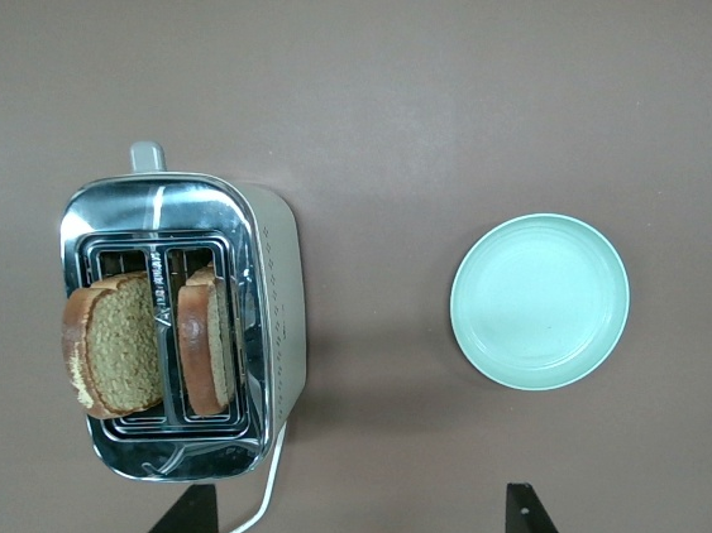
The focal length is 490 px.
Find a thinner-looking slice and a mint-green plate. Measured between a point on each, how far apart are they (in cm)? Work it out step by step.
Thinner-looking slice: at (108, 321), depth: about 35.3 cm
Mint-green plate: at (540, 287), depth: about 55.4 cm
Difference across the image: about 37.4 cm
Depth difference = 55.4 - 35.3 = 20.1 cm
Total distance = sqrt(difference across the image^2 + depth difference^2) = sqrt(37.4^2 + 20.1^2) = 42.5 cm
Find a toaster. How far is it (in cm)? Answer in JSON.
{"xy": [167, 224], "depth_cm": 36.2}
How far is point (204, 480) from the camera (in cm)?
40.9
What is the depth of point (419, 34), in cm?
50.9
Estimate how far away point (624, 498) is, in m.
0.610
